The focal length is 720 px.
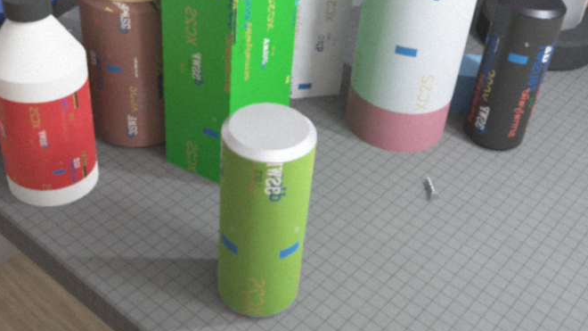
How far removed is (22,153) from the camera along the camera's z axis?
499mm

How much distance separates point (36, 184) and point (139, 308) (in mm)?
126

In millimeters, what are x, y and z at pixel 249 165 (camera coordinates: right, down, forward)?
(-24, 0, 386)

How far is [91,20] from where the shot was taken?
1.706 feet

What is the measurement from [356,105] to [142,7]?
20.1 cm

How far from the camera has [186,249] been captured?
1.662 ft

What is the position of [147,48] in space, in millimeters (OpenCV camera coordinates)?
(-108, -86, 528)

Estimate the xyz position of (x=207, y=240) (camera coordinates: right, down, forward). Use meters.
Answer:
(-0.062, 0.053, 0.515)

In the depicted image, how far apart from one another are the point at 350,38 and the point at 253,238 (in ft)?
1.30

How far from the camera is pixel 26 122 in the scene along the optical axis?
481 mm

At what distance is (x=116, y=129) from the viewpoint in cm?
57.3

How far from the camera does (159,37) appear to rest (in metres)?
0.53

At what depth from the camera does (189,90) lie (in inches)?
20.60

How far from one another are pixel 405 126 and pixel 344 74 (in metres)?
0.13

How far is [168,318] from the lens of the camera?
459mm

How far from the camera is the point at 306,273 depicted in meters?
0.50

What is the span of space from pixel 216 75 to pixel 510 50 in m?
0.23
